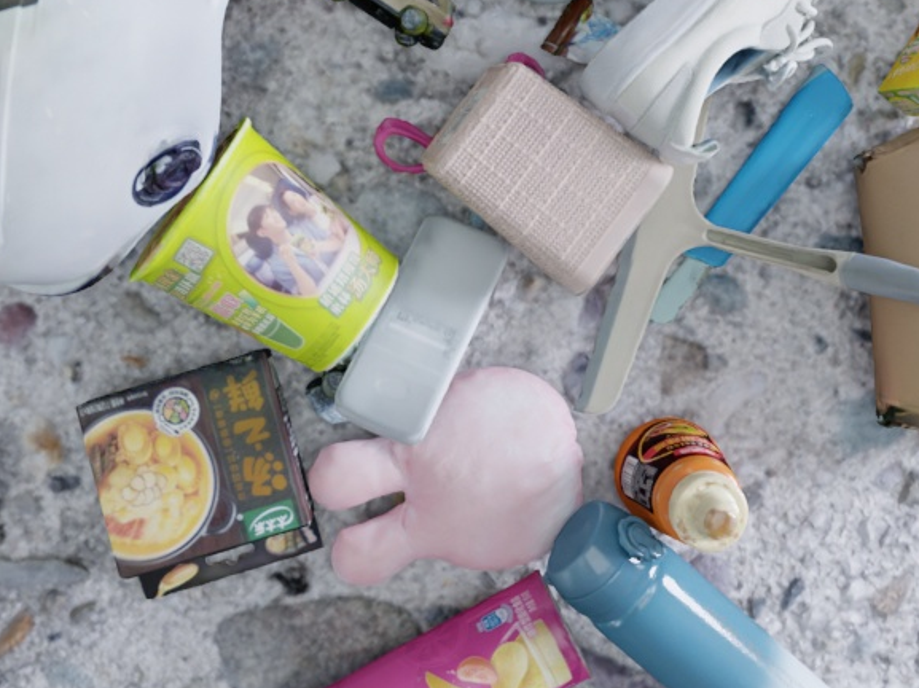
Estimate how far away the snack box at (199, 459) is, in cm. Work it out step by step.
Edge pixels: (167, 376), (224, 577)
True size across the line of sight ≈ 12.2 cm
Size in pixels = sqrt((224 - 167)^2 + (577 - 376)^2) = 209 px
Focal length ≈ 1460 px
Depth = focal length * true size / size in pixels = 1460 * 12.2 / 209 = 85.2 cm
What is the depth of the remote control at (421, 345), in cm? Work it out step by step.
Edge pixels: (473, 227), (370, 430)
True size across the line of sight ≈ 13.0 cm
Size in pixels = sqrt((473 - 370)^2 + (430 - 227)^2) = 228 px
Depth = focal length * true size / size in pixels = 1460 * 13.0 / 228 = 83.2 cm
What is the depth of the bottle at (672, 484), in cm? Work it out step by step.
Edge pixels: (624, 440), (745, 528)
True size across the line of sight ≈ 8.4 cm
Size in pixels = sqrt((745 - 624)^2 + (528 - 440)^2) = 150 px
Depth = focal length * true size / size in pixels = 1460 * 8.4 / 150 = 81.8 cm
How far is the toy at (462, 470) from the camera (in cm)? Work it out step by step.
Edge pixels: (308, 475), (582, 475)
True size across the line of sight ≈ 16.1 cm
Size in pixels = 582 - 308 = 274 px
Depth = focal length * true size / size in pixels = 1460 * 16.1 / 274 = 85.8 cm
